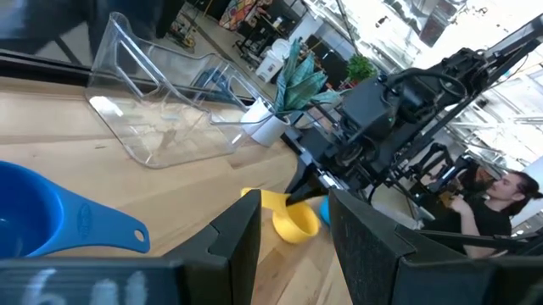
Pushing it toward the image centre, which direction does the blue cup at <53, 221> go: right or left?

Right.

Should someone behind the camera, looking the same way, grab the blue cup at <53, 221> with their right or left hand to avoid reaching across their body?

Left.

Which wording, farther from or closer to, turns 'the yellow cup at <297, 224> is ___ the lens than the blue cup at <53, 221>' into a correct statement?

Farther from.

